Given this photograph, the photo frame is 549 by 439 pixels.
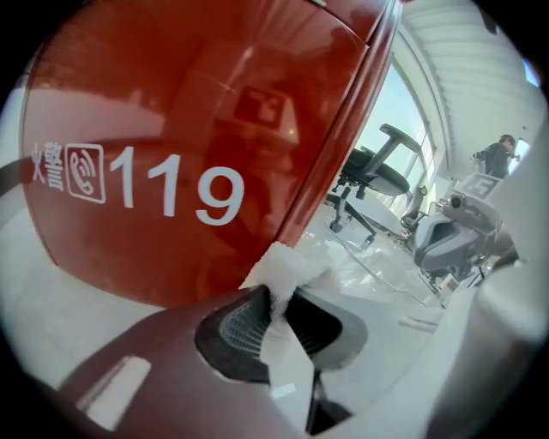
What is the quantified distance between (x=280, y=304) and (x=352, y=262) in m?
0.505

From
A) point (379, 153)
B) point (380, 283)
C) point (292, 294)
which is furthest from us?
point (379, 153)

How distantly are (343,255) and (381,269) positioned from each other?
256 mm

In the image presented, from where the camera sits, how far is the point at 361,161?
23.08 inches

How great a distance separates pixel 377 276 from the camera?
0.447 metres

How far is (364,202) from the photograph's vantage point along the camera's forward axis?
59.64 inches

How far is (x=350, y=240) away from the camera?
68.4 cm

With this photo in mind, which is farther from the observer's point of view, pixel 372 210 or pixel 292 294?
pixel 372 210

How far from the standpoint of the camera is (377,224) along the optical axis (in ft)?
6.097

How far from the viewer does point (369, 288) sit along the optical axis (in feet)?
1.183

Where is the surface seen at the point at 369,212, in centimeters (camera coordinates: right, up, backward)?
(135.2, 13.2, -164.4)

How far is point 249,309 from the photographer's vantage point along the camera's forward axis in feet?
0.228

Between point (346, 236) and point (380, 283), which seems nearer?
point (380, 283)

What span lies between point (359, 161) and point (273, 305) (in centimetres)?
78.0

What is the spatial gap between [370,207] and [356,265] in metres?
1.562

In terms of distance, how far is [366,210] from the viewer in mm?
1605

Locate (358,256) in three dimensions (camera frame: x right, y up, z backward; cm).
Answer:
(39.3, -16.9, -54.3)

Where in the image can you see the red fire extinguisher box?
(172, 112)

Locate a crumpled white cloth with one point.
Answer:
(291,268)
